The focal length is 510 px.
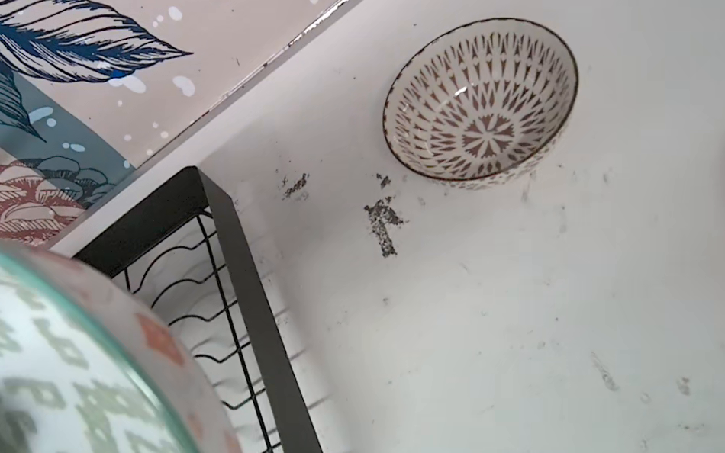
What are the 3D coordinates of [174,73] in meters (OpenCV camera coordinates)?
(-0.206, -0.157, 0.528)

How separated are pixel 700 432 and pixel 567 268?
0.095 meters

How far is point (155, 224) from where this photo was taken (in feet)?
1.439

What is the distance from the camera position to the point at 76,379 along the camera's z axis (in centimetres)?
10.9

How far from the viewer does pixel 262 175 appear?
1.542 feet

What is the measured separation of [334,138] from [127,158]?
281 mm

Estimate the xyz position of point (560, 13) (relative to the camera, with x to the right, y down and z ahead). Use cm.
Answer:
(14.0, -14.8, 42.0)

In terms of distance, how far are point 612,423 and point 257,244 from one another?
10.56 inches

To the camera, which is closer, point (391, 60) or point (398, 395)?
point (398, 395)

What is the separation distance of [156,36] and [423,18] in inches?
10.33

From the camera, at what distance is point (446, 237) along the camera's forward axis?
380mm

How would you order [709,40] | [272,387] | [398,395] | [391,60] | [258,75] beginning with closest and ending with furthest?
[272,387] → [398,395] → [709,40] → [391,60] → [258,75]

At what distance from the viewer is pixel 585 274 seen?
13.34 inches

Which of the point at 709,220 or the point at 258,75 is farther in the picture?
the point at 258,75

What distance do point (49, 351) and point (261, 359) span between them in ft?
0.745

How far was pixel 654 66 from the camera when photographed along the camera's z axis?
0.377 meters

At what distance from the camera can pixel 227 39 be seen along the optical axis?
20.86 inches

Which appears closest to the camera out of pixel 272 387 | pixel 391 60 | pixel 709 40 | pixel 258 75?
pixel 272 387

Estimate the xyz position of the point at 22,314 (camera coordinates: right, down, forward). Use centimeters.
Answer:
(-7.5, 1.9, 10.1)

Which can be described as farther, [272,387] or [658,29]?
[658,29]

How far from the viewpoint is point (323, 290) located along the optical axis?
399 millimetres

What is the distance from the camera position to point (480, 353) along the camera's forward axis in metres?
0.341

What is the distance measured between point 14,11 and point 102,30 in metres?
0.081
